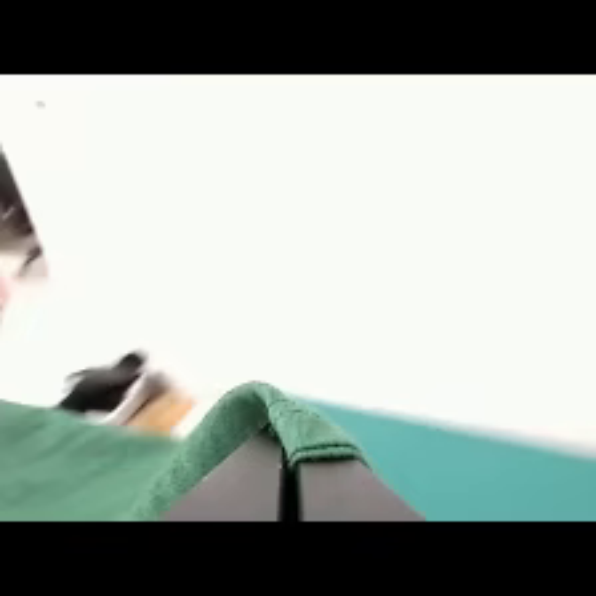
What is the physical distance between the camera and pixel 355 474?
151 mm

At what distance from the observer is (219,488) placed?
0.143 m
